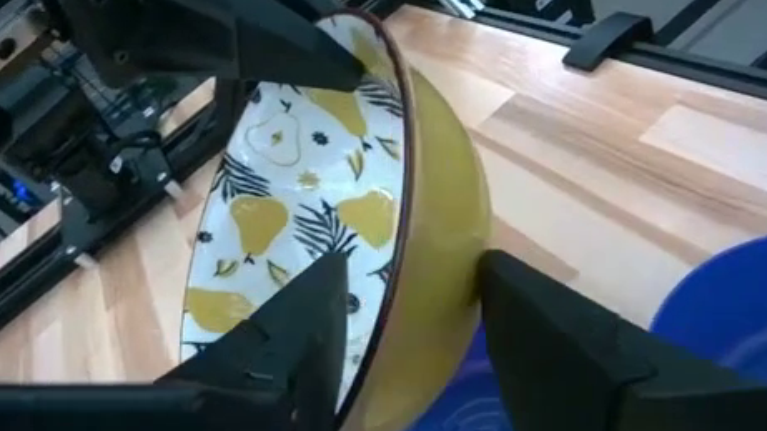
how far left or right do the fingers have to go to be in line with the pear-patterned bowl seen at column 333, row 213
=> Left by 0.9 inches
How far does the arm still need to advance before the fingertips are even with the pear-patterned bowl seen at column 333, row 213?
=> About 2.8 inches
